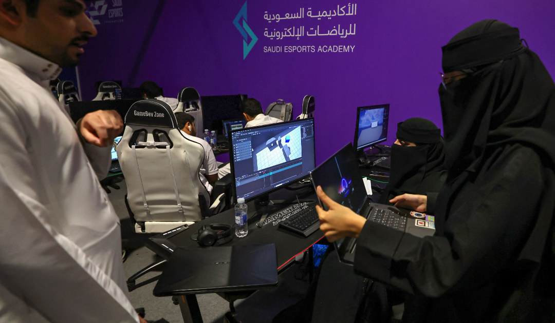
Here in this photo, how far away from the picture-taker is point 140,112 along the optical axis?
2.04 meters

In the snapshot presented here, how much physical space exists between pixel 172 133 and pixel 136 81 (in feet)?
18.1

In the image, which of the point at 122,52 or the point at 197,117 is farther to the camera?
the point at 122,52

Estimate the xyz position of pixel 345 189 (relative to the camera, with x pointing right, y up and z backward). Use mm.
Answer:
(335, -140, -1498)

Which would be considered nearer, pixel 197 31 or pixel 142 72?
pixel 197 31

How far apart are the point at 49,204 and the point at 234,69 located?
483cm

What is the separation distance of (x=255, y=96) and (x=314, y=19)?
1532 mm

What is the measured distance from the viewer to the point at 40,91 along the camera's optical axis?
67 cm

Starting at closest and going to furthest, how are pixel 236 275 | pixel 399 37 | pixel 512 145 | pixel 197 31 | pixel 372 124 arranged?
1. pixel 512 145
2. pixel 236 275
3. pixel 372 124
4. pixel 399 37
5. pixel 197 31

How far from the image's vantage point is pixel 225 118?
4359mm

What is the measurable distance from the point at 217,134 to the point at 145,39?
351 centimetres

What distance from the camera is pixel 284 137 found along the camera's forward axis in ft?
5.93

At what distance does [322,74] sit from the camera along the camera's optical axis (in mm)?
4305

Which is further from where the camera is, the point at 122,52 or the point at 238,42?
the point at 122,52

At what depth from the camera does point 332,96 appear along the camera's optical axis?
4.31m

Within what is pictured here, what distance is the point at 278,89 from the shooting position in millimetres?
4793

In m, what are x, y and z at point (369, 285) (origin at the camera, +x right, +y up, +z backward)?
(0.44, -0.59, -1.45)

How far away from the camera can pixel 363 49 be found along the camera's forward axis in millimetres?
3928

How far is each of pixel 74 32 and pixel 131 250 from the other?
262cm

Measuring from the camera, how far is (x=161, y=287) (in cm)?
111

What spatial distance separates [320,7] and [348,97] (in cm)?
124

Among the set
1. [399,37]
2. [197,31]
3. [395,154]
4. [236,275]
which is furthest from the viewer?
[197,31]

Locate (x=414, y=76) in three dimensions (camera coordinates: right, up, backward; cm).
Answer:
(163, 102, -362)
